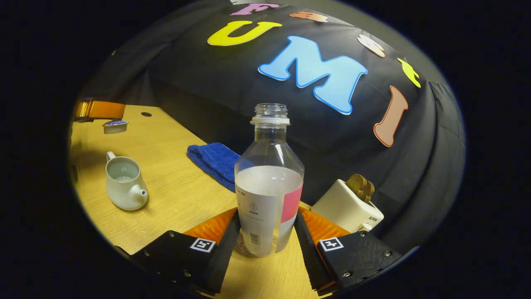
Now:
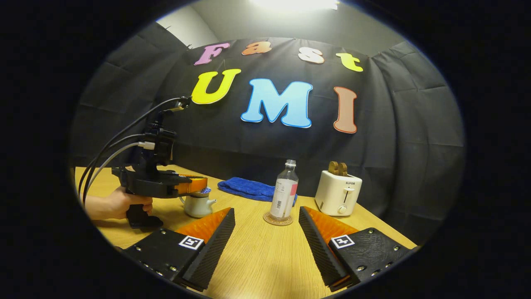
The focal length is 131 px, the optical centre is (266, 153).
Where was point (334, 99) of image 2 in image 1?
[386, 98]
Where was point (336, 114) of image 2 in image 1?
[381, 115]
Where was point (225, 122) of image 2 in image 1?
[235, 70]
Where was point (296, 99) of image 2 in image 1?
[342, 75]
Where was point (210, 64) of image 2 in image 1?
[248, 16]
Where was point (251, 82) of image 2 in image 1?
[290, 37]
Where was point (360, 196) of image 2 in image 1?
hidden
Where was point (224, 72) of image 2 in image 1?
[260, 22]
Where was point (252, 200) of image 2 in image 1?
[226, 190]
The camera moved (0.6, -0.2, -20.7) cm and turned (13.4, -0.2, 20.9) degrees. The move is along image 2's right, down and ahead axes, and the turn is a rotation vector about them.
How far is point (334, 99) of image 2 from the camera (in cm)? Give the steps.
In image 1: (386, 98)
Lens distortion: too large to triangulate
Depth ≈ 61.0 cm
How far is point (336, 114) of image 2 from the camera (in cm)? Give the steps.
In image 1: (381, 115)
Lens distortion: too large to triangulate
Depth ≈ 60.3 cm
